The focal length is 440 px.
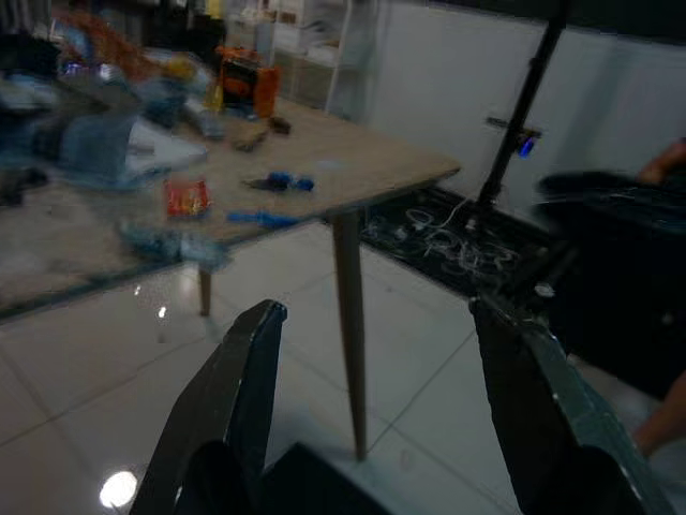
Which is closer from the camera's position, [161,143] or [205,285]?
[161,143]

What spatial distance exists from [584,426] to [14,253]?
369 mm

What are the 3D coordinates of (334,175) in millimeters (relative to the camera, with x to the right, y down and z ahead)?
(-17, -105, 573)

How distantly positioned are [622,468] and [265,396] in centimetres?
6.1

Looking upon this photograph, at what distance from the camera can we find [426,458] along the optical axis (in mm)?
1048

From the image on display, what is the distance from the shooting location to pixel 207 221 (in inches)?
15.90

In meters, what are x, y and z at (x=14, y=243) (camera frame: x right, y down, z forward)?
(-0.248, -0.009, 0.322)

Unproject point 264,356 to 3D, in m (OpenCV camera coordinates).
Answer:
(-0.017, 0.021, 0.089)

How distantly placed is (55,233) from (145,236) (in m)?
0.073

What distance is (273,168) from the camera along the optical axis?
558mm

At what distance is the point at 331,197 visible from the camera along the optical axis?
0.504 meters

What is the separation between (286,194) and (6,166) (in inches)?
10.77

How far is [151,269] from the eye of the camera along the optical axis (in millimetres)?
335

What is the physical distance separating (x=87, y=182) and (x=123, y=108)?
0.083m

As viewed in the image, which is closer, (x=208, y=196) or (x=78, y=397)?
(x=208, y=196)

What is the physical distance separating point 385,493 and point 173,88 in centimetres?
90.1

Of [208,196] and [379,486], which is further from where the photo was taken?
[379,486]

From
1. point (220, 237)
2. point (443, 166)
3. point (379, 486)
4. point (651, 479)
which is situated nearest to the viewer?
point (651, 479)

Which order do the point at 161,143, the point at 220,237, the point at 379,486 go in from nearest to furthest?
1. the point at 220,237
2. the point at 161,143
3. the point at 379,486

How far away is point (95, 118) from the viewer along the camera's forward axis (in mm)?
431

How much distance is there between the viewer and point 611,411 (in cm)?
7.1

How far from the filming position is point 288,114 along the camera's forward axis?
835mm

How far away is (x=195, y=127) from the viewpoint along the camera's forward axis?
25.84 inches
